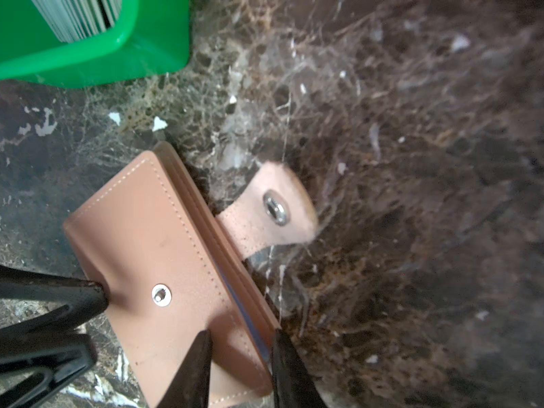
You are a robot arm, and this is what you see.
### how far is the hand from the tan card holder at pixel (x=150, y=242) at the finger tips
I'd put it at 5.3 cm.

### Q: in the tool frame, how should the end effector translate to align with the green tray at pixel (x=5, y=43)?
Correction is 10.1 cm to the left and 10.4 cm up.

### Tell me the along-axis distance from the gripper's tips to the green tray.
The green tray is 6.1 cm ahead.

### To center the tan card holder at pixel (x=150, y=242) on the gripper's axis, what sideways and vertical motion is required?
To center the tan card holder at pixel (x=150, y=242) on the tool axis, the gripper moves 3.7 cm to the left and 3.2 cm up.

